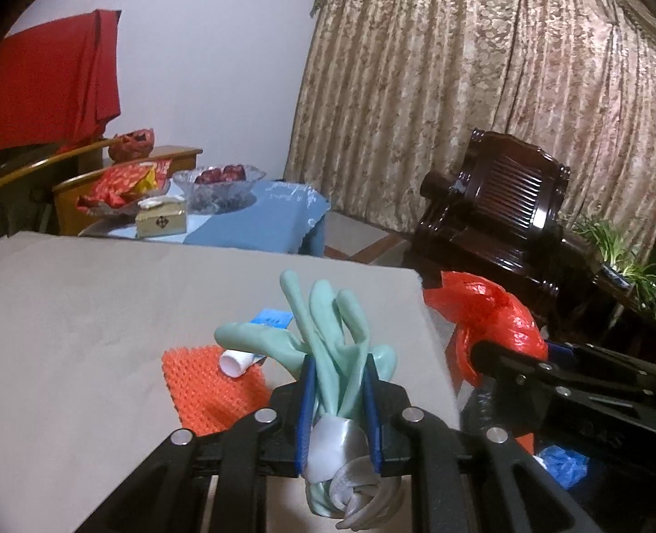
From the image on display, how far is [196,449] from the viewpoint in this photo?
5.9cm

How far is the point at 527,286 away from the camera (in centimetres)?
100.8

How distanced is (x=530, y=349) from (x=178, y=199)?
0.642 m

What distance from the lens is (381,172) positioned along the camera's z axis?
210.1cm

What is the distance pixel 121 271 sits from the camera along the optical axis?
1.320 ft

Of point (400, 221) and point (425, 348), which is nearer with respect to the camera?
point (425, 348)

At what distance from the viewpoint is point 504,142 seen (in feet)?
4.505

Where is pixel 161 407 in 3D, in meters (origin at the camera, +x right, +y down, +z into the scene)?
(-0.172, 0.139, 0.219)

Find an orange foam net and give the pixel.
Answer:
(206, 384)

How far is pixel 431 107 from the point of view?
1.716m

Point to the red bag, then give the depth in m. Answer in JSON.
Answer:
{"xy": [487, 317], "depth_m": 0.144}

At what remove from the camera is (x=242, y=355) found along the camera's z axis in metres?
0.256

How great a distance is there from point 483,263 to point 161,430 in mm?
1263

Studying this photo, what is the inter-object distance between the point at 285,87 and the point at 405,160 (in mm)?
1229

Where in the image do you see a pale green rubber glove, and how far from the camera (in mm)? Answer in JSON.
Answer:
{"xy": [323, 326], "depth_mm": 135}

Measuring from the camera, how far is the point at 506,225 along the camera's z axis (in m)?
1.433

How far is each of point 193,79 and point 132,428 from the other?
1962 mm

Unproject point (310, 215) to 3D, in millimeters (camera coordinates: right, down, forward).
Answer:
(-61, -181, 978)

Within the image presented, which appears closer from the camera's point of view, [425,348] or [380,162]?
[425,348]

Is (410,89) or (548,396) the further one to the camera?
(410,89)
